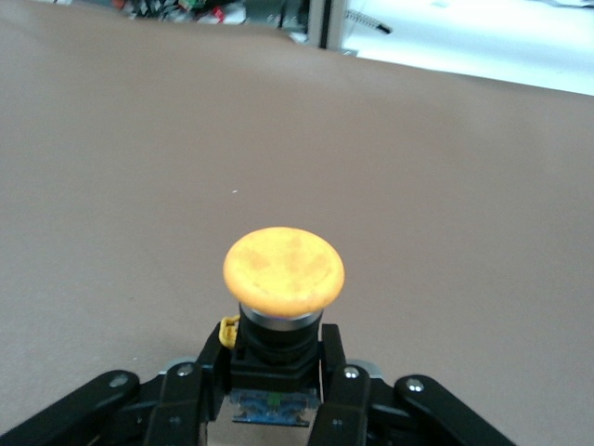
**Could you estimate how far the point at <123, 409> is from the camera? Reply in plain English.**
Looks like 103 mm.

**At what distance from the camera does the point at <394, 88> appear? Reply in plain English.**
409 mm or so.

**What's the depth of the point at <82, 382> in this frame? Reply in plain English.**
177 mm or so.

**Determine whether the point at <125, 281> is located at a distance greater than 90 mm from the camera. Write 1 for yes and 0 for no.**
1

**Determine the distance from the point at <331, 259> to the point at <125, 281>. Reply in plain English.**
It's about 157 mm.

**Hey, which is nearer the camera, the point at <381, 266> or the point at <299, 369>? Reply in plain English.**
The point at <299, 369> is nearer.

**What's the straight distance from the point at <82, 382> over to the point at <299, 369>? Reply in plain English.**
Straight line: 124 mm.

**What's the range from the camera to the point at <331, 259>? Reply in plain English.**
115 mm from the camera.

